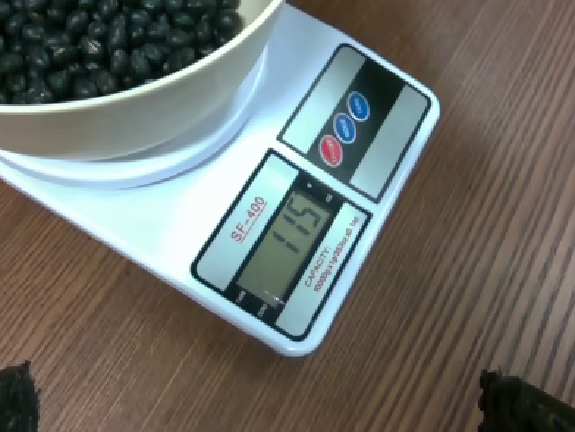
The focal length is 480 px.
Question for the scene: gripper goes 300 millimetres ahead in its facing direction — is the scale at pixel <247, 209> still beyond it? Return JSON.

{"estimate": false}

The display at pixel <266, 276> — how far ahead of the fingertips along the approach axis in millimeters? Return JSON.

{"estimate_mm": 102}

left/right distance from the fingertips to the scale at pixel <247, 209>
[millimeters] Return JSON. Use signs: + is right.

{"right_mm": -10}

